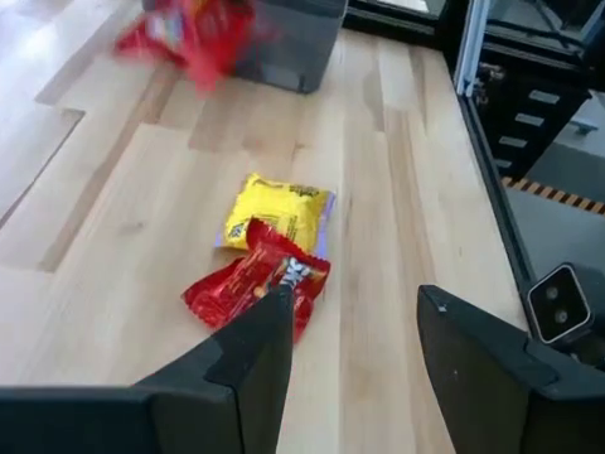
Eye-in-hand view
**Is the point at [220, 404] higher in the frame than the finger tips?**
No.

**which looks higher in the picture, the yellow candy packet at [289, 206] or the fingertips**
The yellow candy packet at [289, 206].

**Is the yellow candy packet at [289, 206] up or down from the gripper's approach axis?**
Down.

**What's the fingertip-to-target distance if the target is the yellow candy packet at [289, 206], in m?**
0.190 meters.

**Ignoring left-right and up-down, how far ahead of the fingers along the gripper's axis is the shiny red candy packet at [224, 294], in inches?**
4.8 inches.

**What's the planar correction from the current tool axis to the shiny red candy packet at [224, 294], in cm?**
6.8 centimeters to the left, 6.5 centimeters down.

